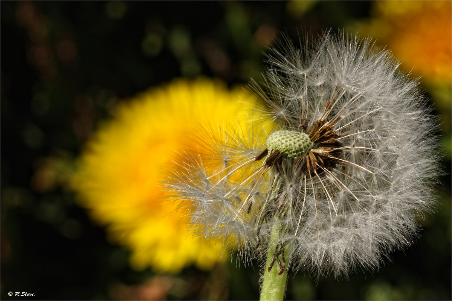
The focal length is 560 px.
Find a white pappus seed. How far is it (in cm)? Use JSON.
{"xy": [317, 161], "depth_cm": 8.6}
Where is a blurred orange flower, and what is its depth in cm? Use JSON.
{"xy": [142, 165], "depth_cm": 14.2}
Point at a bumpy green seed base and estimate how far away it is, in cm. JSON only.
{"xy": [290, 143], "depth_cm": 8.2}
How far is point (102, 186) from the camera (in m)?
0.142
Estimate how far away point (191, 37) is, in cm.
16.4
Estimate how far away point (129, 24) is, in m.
0.167
